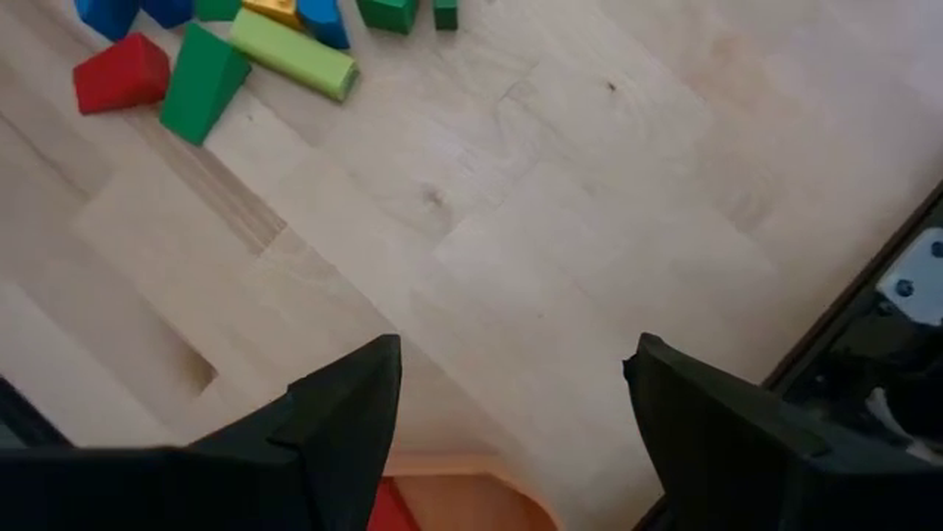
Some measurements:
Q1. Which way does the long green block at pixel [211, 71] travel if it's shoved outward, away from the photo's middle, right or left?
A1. left

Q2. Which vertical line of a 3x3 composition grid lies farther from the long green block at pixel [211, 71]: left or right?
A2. right

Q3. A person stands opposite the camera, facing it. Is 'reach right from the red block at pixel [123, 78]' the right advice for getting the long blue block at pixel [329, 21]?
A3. no

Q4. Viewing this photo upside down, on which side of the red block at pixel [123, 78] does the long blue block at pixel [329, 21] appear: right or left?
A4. left

